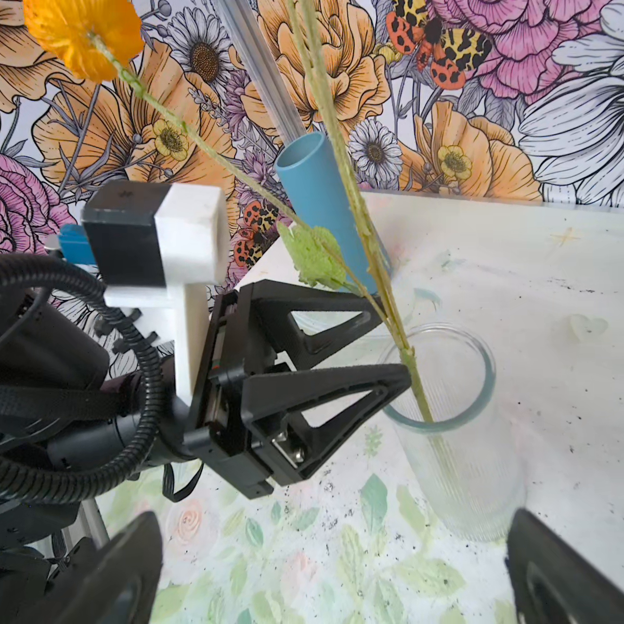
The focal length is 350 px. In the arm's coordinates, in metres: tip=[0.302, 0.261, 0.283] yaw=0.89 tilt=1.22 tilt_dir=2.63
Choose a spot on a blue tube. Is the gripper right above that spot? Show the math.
Blue tube: pixel (307, 163)
Going straight down, the gripper lands at: (476, 612)
Gap right in the picture: about -0.065 m
Gap up in the picture: about 0.368 m
Picture right, in the arm's axes = (cos(yaw), sin(yaw)) = (cos(0.89), sin(0.89)) = (0.629, 0.777)
Picture up, in the arm's axes = (-sin(yaw), cos(yaw)) = (-0.777, 0.629)
Move = gap right * picture right + gap up * picture up = -0.065 * (0.629, 0.777) + 0.368 * (-0.777, 0.629) = (-0.327, 0.181) m
New position = tip + move = (0.302, 0.261) + (-0.327, 0.181) = (-0.025, 0.442) m
Length of the move = sqrt((-0.327)^2 + 0.181^2) = 0.374 m
Lined up (within 0.02 m)? 0.374 >= 0.02, so no
